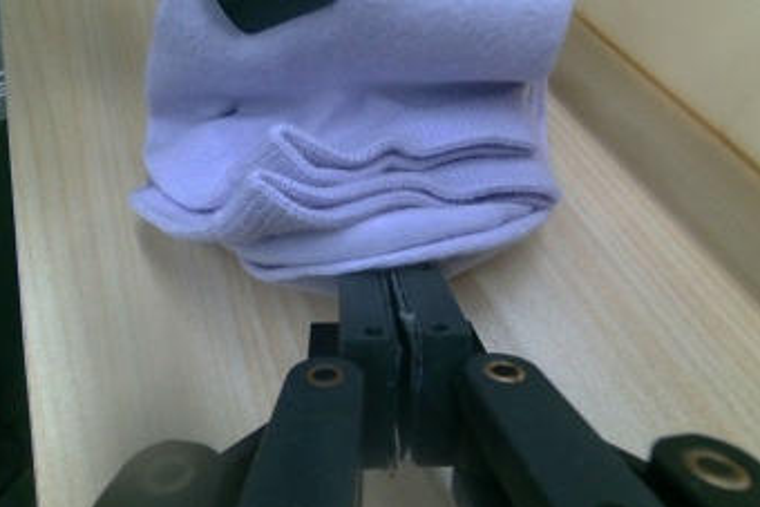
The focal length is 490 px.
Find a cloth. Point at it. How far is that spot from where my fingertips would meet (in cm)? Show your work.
Where the fingertips would meet: pixel (379, 295), depth: about 11.2 cm
Cloth: pixel (347, 141), depth: about 10.2 cm
Forward = object depth - fingertip depth = 10.2 - 11.2 = -1.0 cm
Right of the fingertips: about -0.8 cm
Down from the fingertips: about -3.3 cm
Distance = sqrt(forward^2 + right^2 + down^2) = sqrt((-1.0)^2 + (-0.8)^2 + (-3.3)^2) = 3.5 cm
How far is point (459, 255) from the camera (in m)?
0.091
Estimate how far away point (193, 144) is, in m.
0.106
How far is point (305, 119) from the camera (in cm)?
10.3
